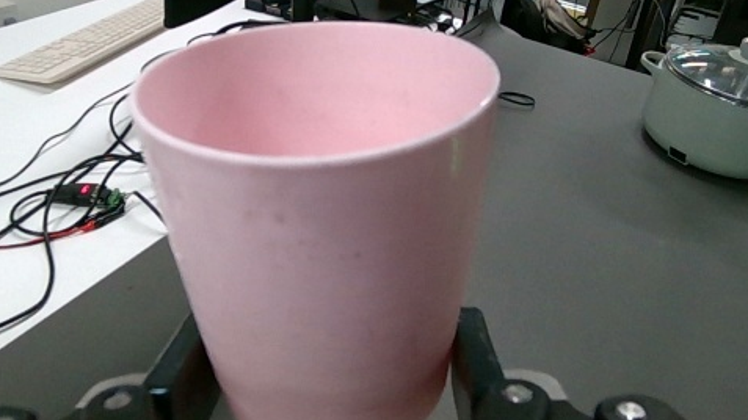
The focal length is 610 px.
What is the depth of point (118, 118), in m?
0.931
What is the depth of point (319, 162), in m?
0.088
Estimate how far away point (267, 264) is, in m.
0.097
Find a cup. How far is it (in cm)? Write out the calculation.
Position in the image: (336, 339)
Endpoints: (164, 215), (470, 259)
Size in pixels = √((470 - 164)² + (259 - 215)²) = 309 px
Physical size ≈ 5.6 cm
Depth = focal length × physical size / size in pixels = 610 × 5.6 / 309 = 11.1 cm
